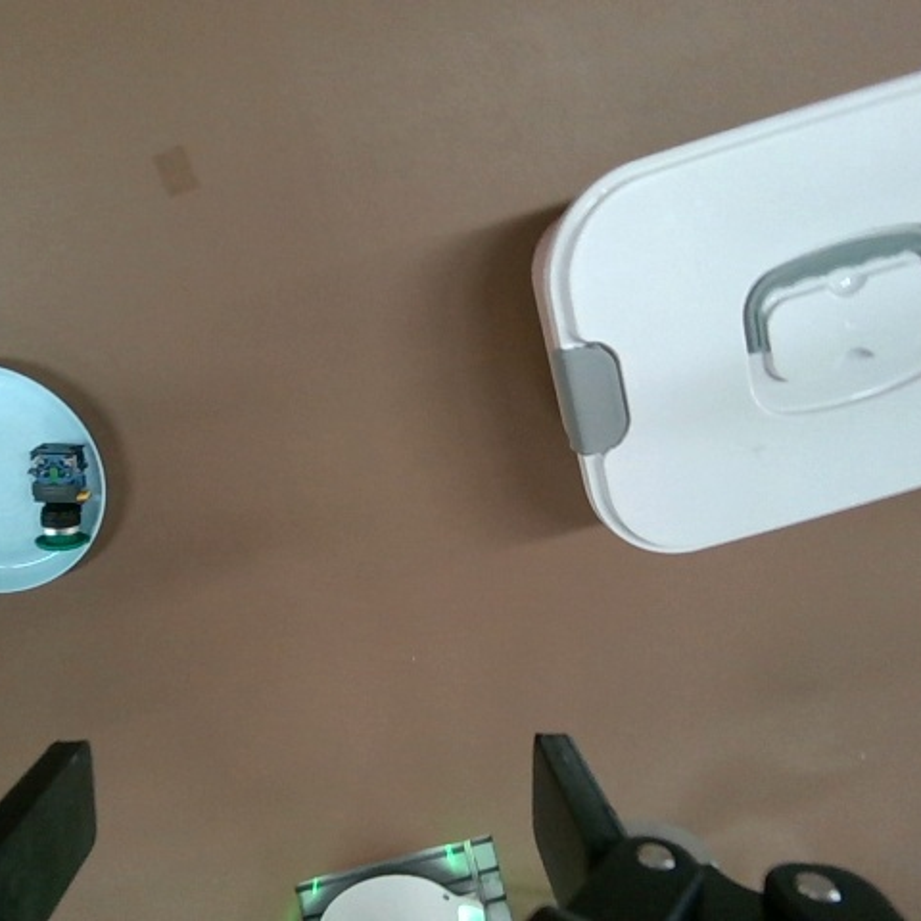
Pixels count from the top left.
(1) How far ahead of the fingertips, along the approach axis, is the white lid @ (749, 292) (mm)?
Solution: 270 millimetres
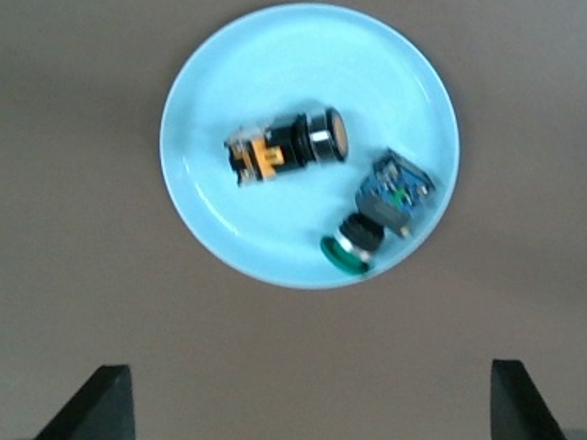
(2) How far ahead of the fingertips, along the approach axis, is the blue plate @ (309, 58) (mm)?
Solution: 221 millimetres
